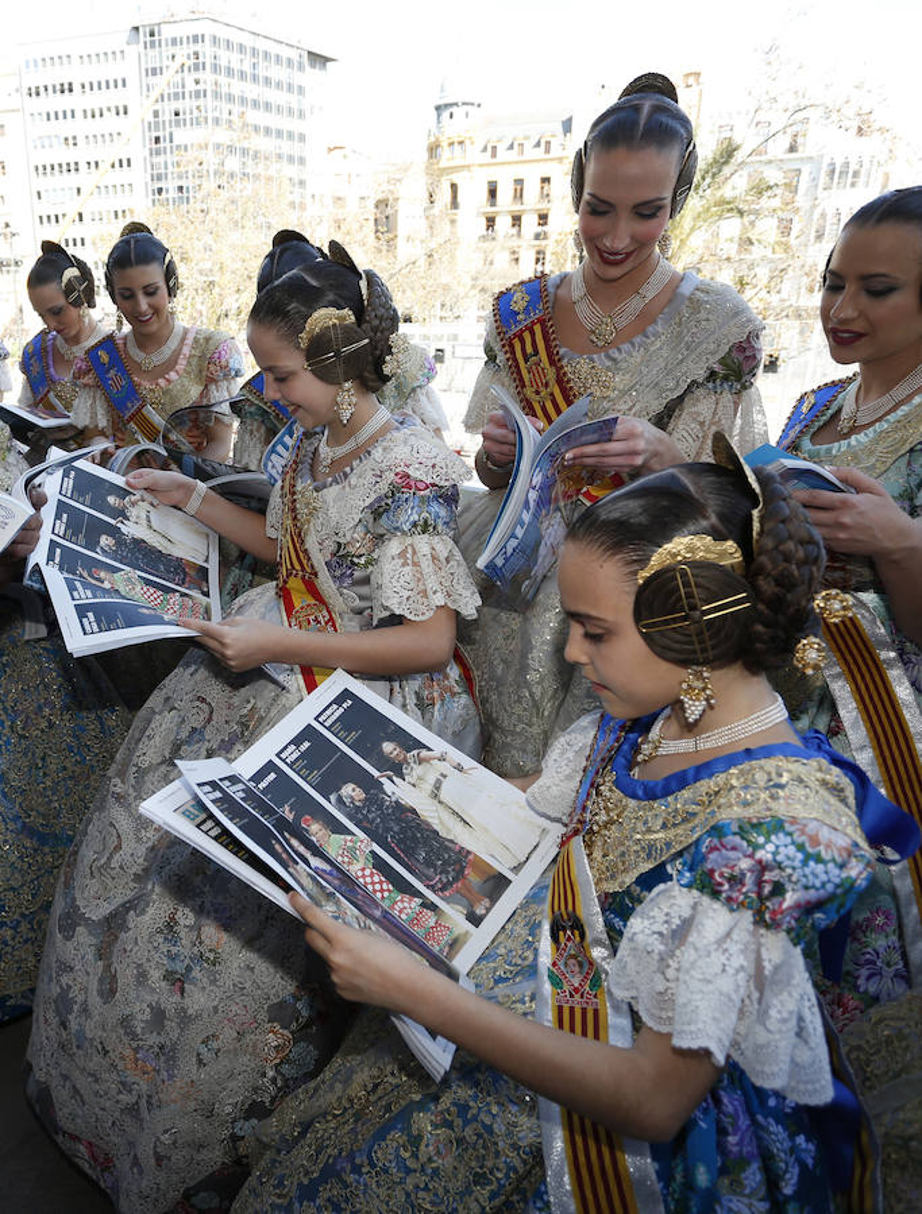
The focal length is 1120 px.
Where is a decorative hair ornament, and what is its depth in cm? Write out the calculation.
Position in the image: (694, 553)
Edges: (640, 571), (739, 549)
Apparent span = sqrt((739 - 640)**2 + (571 - 549)**2) = 101 px
Physical span ~ 7.7 cm
Distance = focal length * physical span / apparent span = 1120 * 7.7 / 101 = 85.4 cm
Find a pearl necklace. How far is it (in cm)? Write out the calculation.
Position in the image: (710, 735)
Edges: (636, 753), (786, 714)
Apparent span = sqrt((786 - 636)**2 + (753 - 714)**2) = 155 px
Physical span ~ 12.7 cm
Distance = focal length * physical span / apparent span = 1120 * 12.7 / 155 = 91.8 cm
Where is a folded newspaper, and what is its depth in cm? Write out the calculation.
Position in the image: (367, 828)
Edges: (177, 764), (521, 897)
Apparent span = sqrt((521 - 177)**2 + (897 - 764)**2) = 369 px
Physical span ~ 34.6 cm
Distance = focal length * physical span / apparent span = 1120 * 34.6 / 369 = 105.0 cm
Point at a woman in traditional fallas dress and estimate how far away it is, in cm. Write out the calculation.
Position in the image: (624, 370)
Edges: (500, 769), (672, 89)
Apparent span = sqrt((672 - 500)**2 + (769 - 89)**2) = 701 px
Physical span ~ 88.6 cm
Distance = focal length * physical span / apparent span = 1120 * 88.6 / 701 = 141.6 cm
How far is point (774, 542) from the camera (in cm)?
84.1
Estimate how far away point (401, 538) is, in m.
1.281
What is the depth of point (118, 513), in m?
1.453
